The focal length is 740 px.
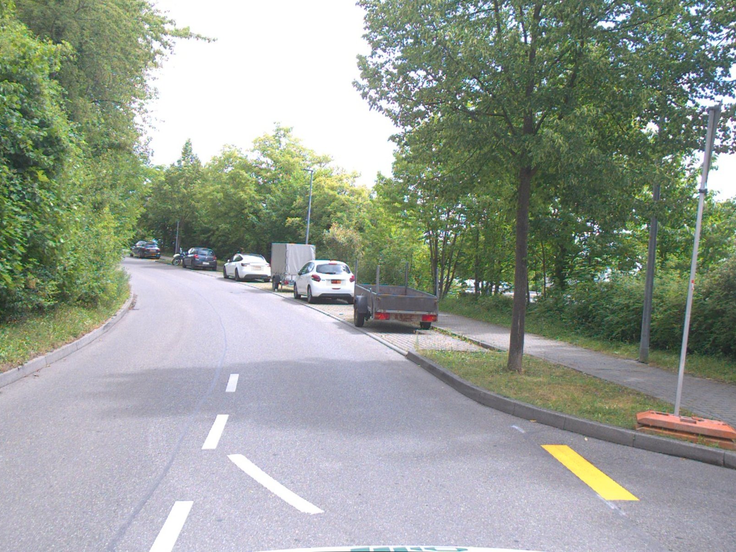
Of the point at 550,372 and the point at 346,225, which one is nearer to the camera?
the point at 550,372

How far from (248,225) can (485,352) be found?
44.9 meters

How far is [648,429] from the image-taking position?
22.4ft

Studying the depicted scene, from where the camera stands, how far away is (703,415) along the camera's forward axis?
26.1 feet

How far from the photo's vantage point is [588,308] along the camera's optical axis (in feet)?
55.5

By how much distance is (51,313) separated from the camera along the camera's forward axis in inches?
534

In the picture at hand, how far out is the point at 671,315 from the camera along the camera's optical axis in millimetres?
13458

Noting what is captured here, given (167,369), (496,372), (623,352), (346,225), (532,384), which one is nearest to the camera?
(532,384)

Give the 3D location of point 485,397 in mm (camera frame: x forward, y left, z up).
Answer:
(8719, -1375, -1355)

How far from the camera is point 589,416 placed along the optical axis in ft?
24.4

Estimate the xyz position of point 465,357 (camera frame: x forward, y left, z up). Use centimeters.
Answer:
(1207, -158, -126)

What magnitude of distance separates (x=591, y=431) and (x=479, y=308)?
1567cm

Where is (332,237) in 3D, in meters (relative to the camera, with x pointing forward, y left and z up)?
(39.60, 1.91, 1.97)

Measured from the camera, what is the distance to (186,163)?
58.7 metres

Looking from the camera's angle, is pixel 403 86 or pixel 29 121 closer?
pixel 403 86

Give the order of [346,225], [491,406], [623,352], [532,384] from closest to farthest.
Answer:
[491,406] → [532,384] → [623,352] → [346,225]

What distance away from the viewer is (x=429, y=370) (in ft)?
37.1

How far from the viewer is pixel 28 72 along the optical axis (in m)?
11.2

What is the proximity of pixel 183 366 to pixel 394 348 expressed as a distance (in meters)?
4.28

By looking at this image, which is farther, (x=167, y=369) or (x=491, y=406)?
(x=167, y=369)

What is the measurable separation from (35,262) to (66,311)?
4025mm

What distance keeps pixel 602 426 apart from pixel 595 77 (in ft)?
13.8

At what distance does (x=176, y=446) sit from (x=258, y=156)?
165 feet
